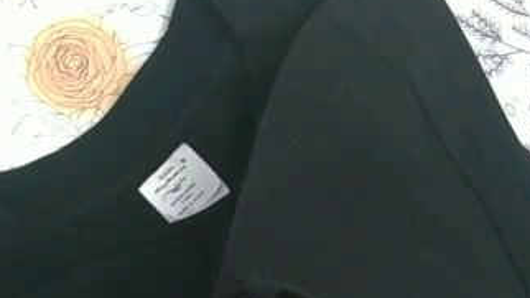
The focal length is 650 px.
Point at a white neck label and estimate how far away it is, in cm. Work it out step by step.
Position in the image: (183, 186)
Opposite edges: (160, 213), (208, 165)
Span in the image = √((208 - 160)² + (213 - 165)²) = 68 px
Physical span ≈ 3.0 cm
Depth = focal length · physical span / span in the image = 650 · 3.0 / 68 = 28.7 cm
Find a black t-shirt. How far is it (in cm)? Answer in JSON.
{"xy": [374, 200], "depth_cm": 29.0}
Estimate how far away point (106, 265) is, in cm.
27.6
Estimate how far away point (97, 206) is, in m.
0.278
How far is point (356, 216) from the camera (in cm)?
28.8
